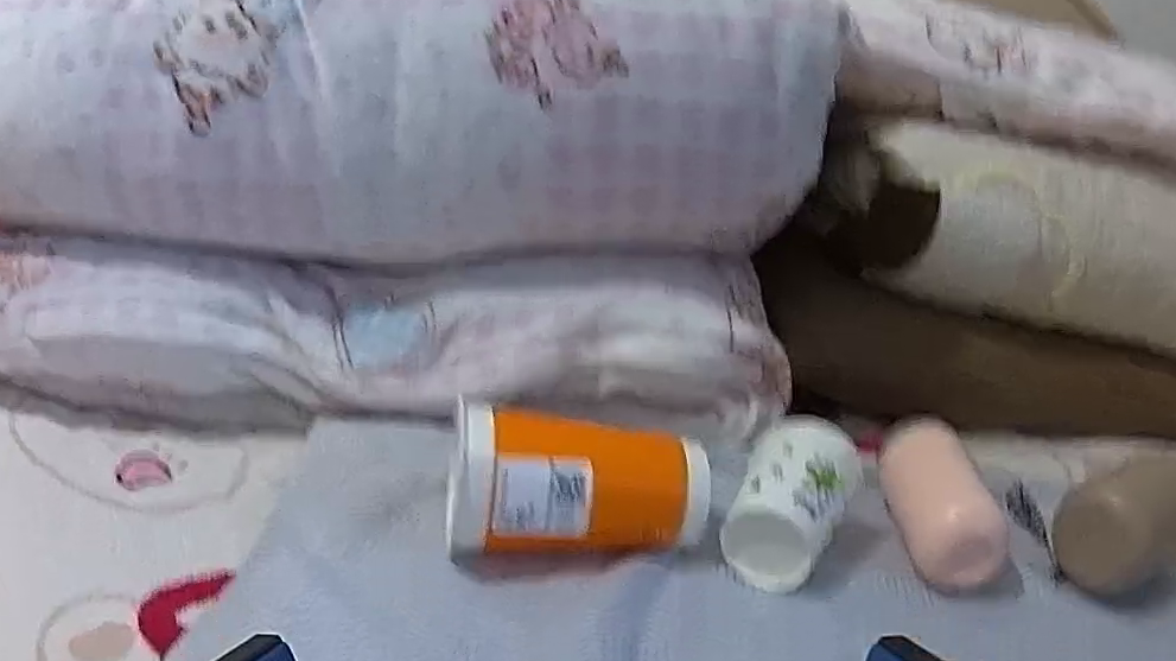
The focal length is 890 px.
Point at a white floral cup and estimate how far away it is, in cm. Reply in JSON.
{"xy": [790, 503], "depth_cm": 45.9}
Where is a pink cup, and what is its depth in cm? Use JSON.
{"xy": [939, 507], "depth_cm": 47.6}
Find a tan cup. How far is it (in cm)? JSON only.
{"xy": [1126, 525], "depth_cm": 45.0}
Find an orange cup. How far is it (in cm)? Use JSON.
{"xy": [577, 497], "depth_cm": 45.4}
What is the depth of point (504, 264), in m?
0.585
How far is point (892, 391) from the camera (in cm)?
69.7
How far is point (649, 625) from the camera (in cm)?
44.0
